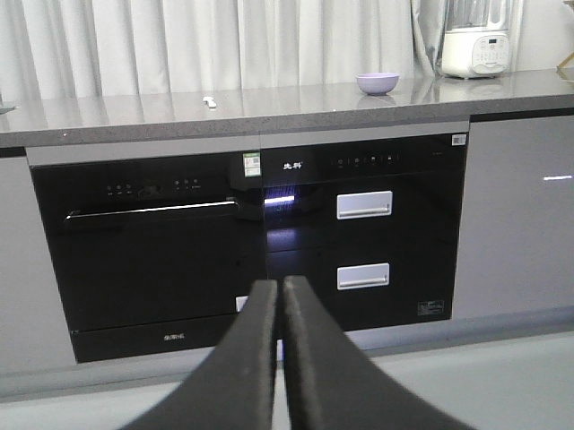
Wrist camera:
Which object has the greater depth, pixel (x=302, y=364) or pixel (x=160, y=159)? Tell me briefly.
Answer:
My answer is pixel (x=160, y=159).
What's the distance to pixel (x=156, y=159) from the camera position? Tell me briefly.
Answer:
116 cm from the camera.
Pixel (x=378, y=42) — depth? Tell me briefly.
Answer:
About 175 cm.
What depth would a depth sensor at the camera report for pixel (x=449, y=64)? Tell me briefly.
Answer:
About 168 cm from the camera.
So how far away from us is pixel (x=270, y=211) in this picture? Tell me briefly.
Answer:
Depth: 125 cm.
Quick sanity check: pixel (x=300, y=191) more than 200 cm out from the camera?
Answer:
nope
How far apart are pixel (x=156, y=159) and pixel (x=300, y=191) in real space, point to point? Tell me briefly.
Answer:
Looks like 40 cm.
